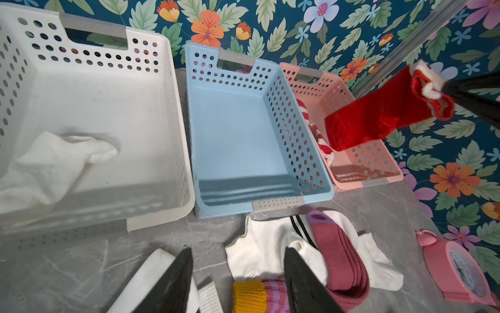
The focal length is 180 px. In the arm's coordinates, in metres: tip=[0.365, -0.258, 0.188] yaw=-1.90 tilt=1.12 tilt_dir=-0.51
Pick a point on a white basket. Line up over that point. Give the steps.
White basket: at (68, 94)
Where the gripper would land: (194, 275)
Error right in the picture ~ -0.234 m
Error up in the picture ~ 0.223 m
Picture right, in the arm's axes = (cos(yaw), sin(yaw)) = (cos(-1.90), sin(-1.90)) = (-0.323, -0.946)
Picture up, in the arm's axes = (-sin(yaw), cos(yaw)) = (0.946, -0.323)
Move = error right * picture right + error up * picture up = -0.234 * (-0.323, -0.946) + 0.223 * (0.946, -0.323) = (0.287, 0.149) m
Goal = tip + move = (0.365, -0.258) + (0.287, 0.149) = (0.652, -0.109) m
Distance to move = sqrt(0.287**2 + 0.149**2) = 0.323 m
Lined up to begin with (within 0.02 m)? 0.323 >= 0.02, so no
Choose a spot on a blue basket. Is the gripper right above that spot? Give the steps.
Blue basket: at (257, 163)
Where the gripper would land: (194, 275)
Error right in the picture ~ 0.094 m
Error up in the picture ~ 0.178 m
Picture right, in the arm's axes = (cos(yaw), sin(yaw)) = (cos(-1.90), sin(-1.90)) = (-0.323, -0.946)
Picture up, in the arm's axes = (-sin(yaw), cos(yaw)) = (0.946, -0.323)
Move = error right * picture right + error up * picture up = 0.094 * (-0.323, -0.946) + 0.178 * (0.946, -0.323) = (0.138, -0.146) m
Goal = tip + move = (0.365, -0.258) + (0.138, -0.146) = (0.503, -0.404) m
Distance to move = sqrt(0.138**2 + (-0.146)**2) = 0.201 m
Lined up (within 0.02 m)? 0.201 >= 0.02, so no
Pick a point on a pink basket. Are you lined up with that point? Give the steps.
Pink basket: at (365, 165)
Where the gripper would land: (194, 275)
Error right in the picture ~ 0.371 m
Error up in the picture ~ 0.217 m
Picture right, in the arm's axes = (cos(yaw), sin(yaw)) = (cos(-1.90), sin(-1.90)) = (-0.323, -0.946)
Picture up, in the arm's axes = (-sin(yaw), cos(yaw)) = (0.946, -0.323)
Move = error right * picture right + error up * picture up = 0.371 * (-0.323, -0.946) + 0.217 * (0.946, -0.323) = (0.085, -0.421) m
Goal = tip + move = (0.365, -0.258) + (0.085, -0.421) = (0.450, -0.679) m
Distance to move = sqrt(0.085**2 + (-0.421)**2) = 0.429 m
Lined up (within 0.02 m)? 0.429 >= 0.02, so no
